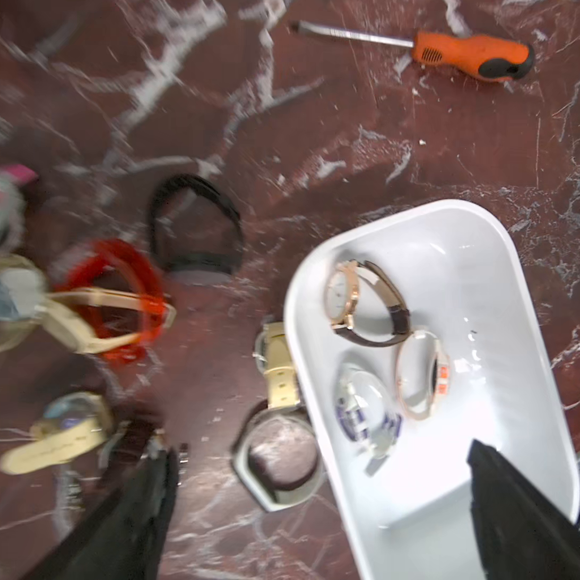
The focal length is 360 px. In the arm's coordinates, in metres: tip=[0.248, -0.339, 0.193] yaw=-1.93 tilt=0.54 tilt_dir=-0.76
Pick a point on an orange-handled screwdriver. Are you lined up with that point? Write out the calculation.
Orange-handled screwdriver: pixel (491, 59)
Spot straight below the gripper: (276, 356)
Gap right in the image ≈ 0.175 m
Gap up in the image ≈ 0.206 m
Image right, in the arm's axes = (cos(yaw), sin(yaw)) = (cos(-1.93), sin(-1.93)) = (-0.352, -0.936)
Image up, in the arm's axes = (-sin(yaw), cos(yaw)) = (0.936, -0.352)
Move = gap right * image right + gap up * image up = 0.175 * (-0.352, -0.936) + 0.206 * (0.936, -0.352) = (0.131, -0.236) m
New position = tip + move = (0.248, -0.339) + (0.131, -0.236) = (0.379, -0.575) m
Length of the move = sqrt(0.131^2 + (-0.236)^2) = 0.270 m
Lined up (within 0.02 m)? 0.270 >= 0.02, so no
